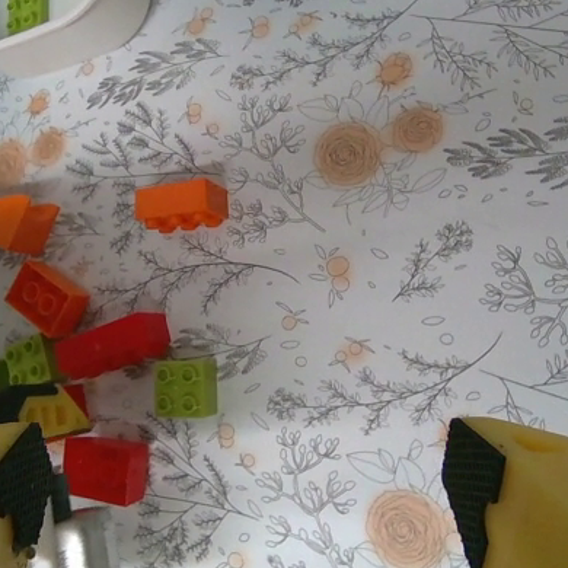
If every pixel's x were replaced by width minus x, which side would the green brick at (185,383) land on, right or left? right
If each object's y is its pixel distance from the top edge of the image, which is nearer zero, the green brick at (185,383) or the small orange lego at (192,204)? the small orange lego
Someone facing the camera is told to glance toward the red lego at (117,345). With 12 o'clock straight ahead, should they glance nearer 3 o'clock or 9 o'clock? 3 o'clock
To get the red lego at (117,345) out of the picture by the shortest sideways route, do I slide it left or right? left
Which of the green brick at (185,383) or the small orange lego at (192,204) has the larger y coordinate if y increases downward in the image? the green brick
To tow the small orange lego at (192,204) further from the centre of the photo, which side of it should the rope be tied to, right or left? left
